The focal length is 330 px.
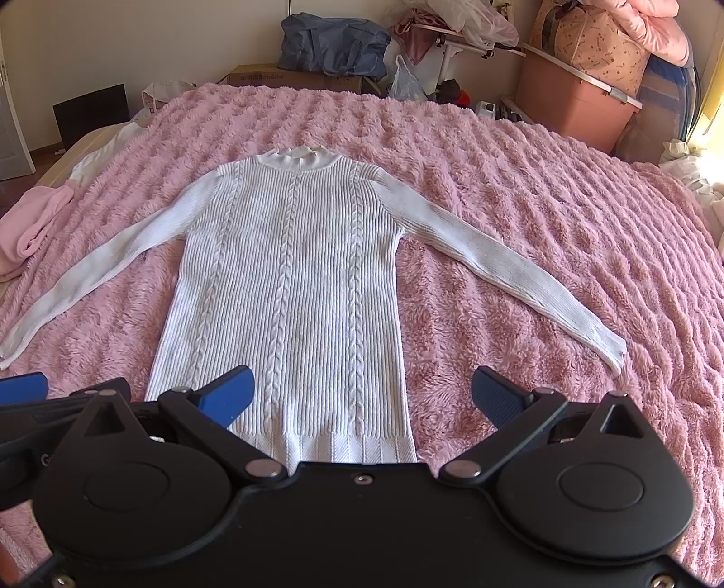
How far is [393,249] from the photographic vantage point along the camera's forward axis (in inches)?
19.24

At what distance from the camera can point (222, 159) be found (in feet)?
1.99

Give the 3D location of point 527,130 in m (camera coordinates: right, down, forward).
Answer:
(0.524, -0.515, 0.898)

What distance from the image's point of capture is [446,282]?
0.47 meters

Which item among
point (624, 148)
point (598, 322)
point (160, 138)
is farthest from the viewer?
point (624, 148)

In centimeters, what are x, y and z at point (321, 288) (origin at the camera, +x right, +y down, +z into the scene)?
(-5.5, -0.3, 43.6)

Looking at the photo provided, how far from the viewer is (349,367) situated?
377 mm

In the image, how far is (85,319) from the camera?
1.171 feet

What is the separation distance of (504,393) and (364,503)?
0.237 feet

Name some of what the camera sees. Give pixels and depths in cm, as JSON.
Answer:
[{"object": "hem", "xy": [335, 445], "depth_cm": 32.0}]

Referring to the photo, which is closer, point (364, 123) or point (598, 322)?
point (598, 322)

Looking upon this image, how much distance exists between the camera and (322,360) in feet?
1.24

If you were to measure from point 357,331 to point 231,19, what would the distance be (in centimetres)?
184.8

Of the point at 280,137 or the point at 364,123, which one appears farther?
the point at 364,123

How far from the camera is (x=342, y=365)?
1.237 ft

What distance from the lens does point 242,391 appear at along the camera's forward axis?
0.389ft

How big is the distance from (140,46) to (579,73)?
7.383 ft

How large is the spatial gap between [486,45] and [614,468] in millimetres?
1584
